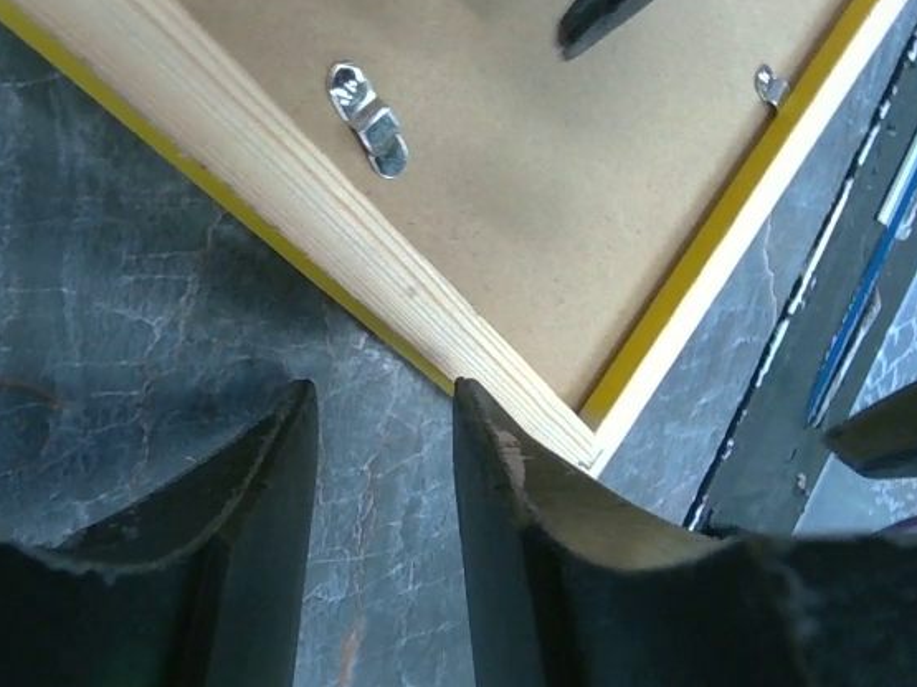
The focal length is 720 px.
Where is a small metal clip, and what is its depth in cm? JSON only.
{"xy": [362, 109], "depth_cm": 12.7}
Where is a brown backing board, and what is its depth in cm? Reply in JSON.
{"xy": [577, 154], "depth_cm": 16.7}
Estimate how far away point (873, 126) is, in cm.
28.6
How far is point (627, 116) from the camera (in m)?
0.174
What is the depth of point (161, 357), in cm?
13.1
